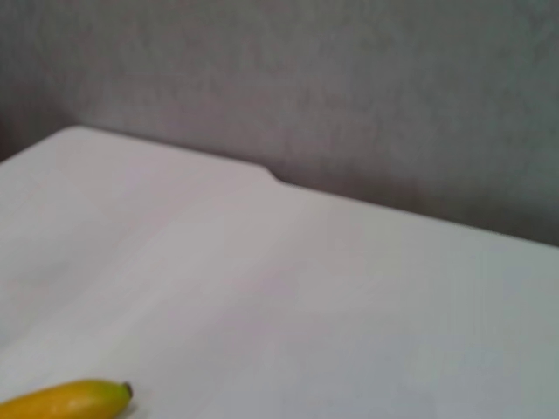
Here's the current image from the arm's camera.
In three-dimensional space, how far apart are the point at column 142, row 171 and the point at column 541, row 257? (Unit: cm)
The distance separating the point at column 142, row 171 and the point at column 541, row 257 is roughly 48.3 centimetres.
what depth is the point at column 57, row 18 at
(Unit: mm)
From the lens, the point at column 57, row 18 is about 699 millimetres away.
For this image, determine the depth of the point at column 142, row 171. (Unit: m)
Measured from the camera, the point at column 142, row 171 is 0.701 metres away.
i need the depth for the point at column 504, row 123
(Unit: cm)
The depth of the point at column 504, row 123 is 47.5 centimetres.
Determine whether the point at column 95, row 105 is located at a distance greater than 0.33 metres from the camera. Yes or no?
yes
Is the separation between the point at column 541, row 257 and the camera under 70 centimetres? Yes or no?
yes
